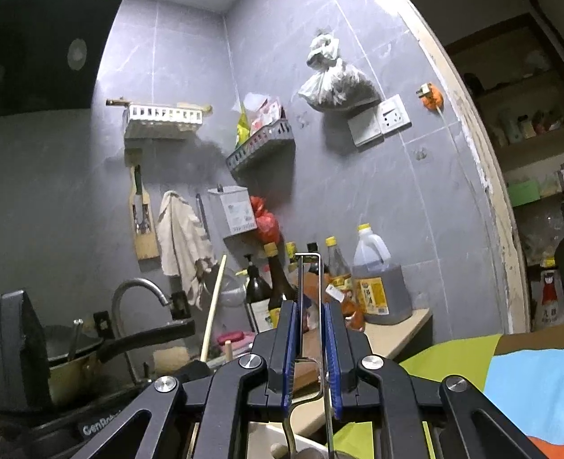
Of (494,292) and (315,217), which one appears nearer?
(494,292)

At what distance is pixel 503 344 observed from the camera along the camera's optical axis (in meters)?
0.275

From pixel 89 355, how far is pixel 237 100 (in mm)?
1087

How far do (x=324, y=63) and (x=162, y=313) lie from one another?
2.762 feet

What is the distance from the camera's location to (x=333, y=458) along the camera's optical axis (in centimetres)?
8.0

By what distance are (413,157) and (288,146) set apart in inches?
17.33

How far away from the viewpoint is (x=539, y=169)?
3.758 ft

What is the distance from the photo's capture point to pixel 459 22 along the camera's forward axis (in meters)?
1.207

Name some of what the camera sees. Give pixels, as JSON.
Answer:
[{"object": "colourful cloth", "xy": [557, 377]}]

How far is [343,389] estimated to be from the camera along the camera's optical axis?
69mm

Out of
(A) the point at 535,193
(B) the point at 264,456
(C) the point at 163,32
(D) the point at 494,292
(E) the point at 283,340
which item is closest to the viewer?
(E) the point at 283,340

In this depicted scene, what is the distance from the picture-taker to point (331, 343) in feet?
0.288

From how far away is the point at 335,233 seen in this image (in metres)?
0.811

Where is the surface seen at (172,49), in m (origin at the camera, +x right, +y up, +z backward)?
(-0.487, 0.767, -0.934)

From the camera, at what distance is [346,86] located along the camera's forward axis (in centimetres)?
62.8

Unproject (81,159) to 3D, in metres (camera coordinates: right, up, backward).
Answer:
(-0.605, 0.211, -0.649)

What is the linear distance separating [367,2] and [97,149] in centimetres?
93.8

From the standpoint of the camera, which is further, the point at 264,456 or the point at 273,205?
the point at 273,205
